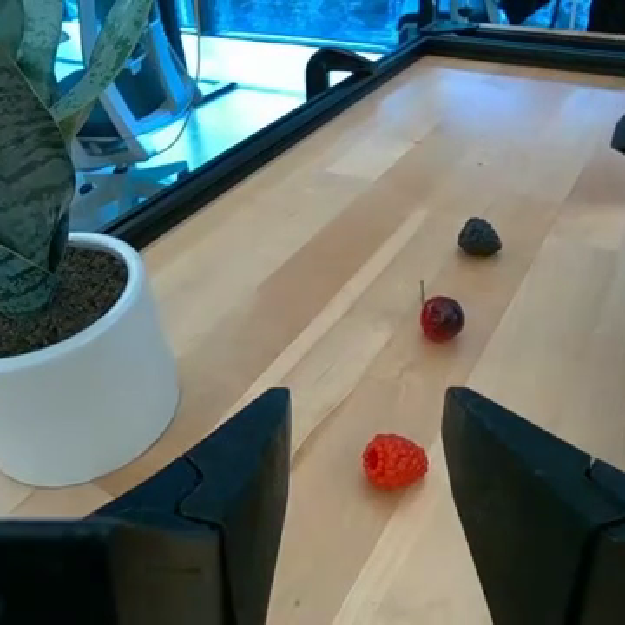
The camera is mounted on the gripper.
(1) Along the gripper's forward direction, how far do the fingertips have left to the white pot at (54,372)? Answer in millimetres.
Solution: Roughly 90 mm.
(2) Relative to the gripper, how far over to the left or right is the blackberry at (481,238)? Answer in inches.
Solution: Right: 3.6 in.
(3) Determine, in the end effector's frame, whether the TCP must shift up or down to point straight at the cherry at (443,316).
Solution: Down.
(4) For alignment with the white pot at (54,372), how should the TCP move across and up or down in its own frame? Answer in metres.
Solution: Left: 0.107 m / down: 0.034 m.
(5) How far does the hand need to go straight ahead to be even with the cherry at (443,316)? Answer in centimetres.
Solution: Roughly 18.2 cm.
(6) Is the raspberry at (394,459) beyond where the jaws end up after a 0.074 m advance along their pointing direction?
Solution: Yep.
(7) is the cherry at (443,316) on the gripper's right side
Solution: Yep.
